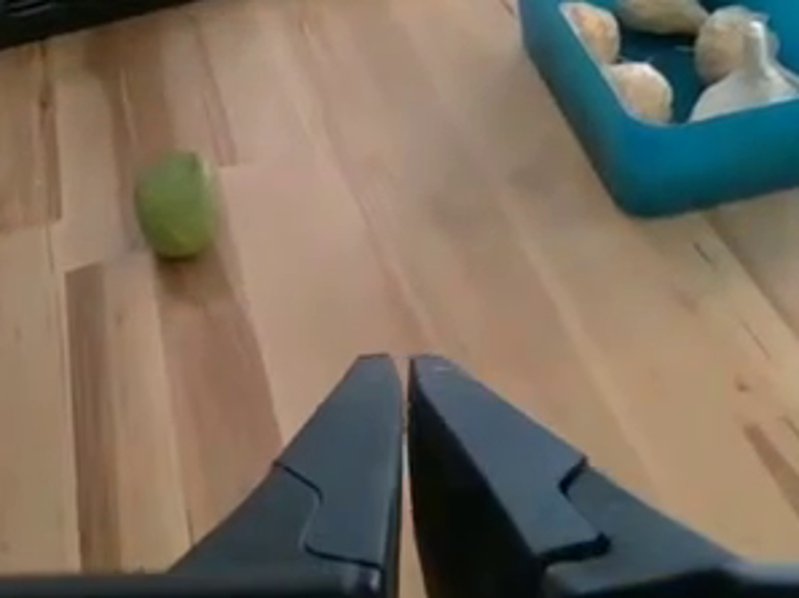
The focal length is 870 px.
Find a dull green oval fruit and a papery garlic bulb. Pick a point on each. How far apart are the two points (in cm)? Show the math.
Dull green oval fruit: at (175, 197), depth ≈ 42.2 cm
Papery garlic bulb: at (658, 9), depth ≈ 49.3 cm
Difference across the image ≈ 28.4 cm
Depth difference = 49.3 - 42.2 = 7.1 cm
Total distance = √(difference across the image² + depth difference²) = √(28.4² + 7.1²) = 29.3 cm
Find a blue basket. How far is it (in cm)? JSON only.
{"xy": [677, 170], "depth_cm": 39.3}
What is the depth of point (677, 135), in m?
0.374
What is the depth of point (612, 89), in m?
0.391
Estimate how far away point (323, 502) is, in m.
0.066
